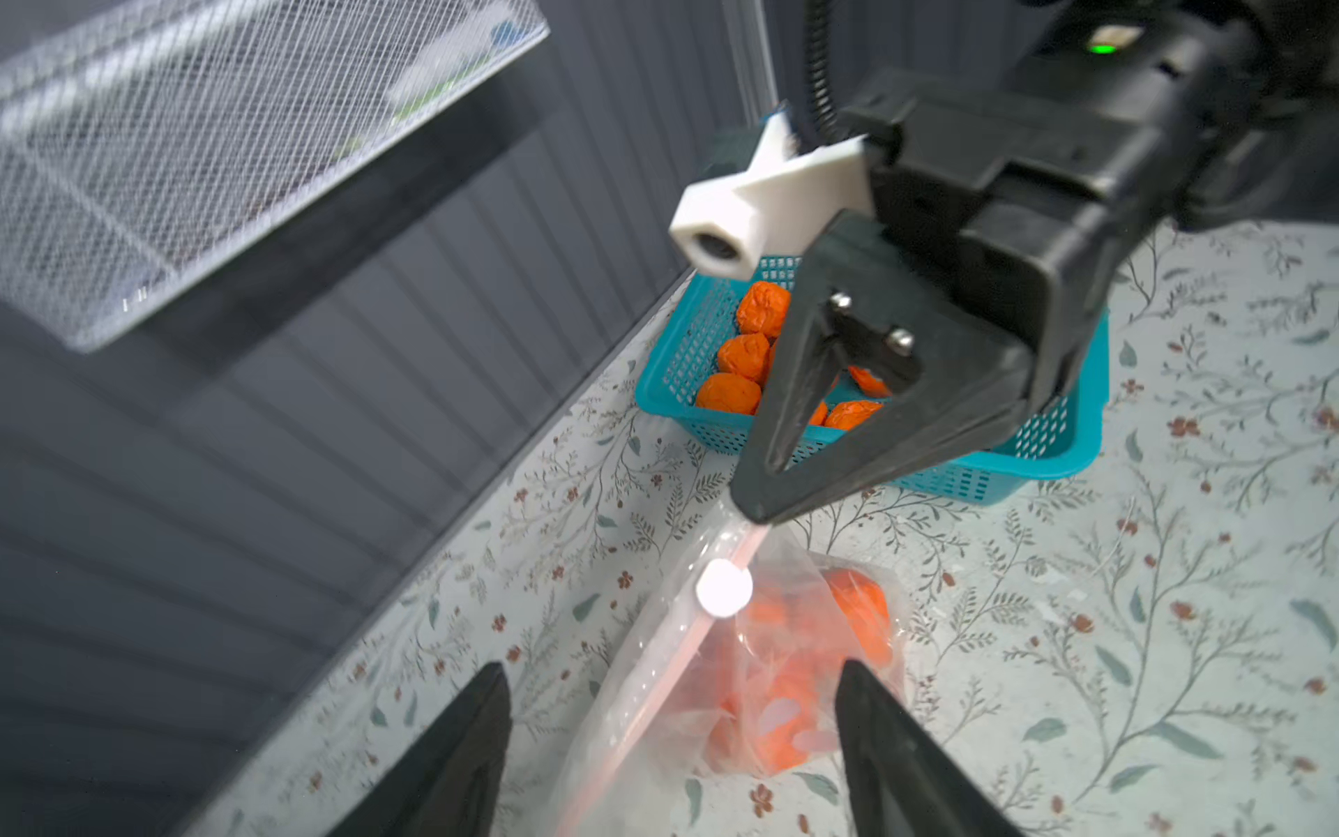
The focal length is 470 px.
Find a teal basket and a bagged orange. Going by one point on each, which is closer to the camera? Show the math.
Teal basket: pixel (1071, 423), depth ~ 30.5 cm
Bagged orange: pixel (764, 306), depth ~ 54.1 cm
Compare the depths: 30.5 < 54.1
Answer: teal basket
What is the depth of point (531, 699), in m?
0.42
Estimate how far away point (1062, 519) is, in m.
0.36
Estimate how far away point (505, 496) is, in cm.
59.2
